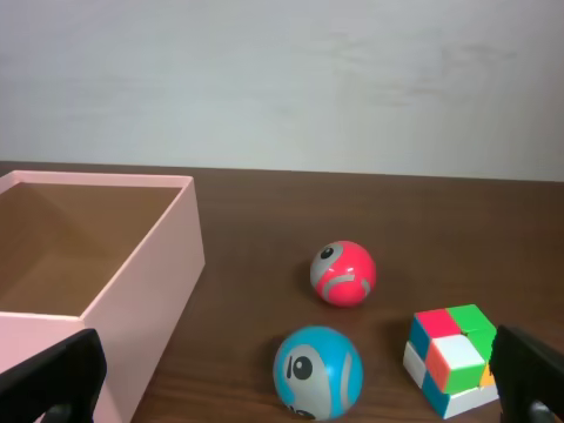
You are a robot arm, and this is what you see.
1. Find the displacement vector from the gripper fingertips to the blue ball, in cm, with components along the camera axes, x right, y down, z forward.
(1.9, 6.0, 13.9)
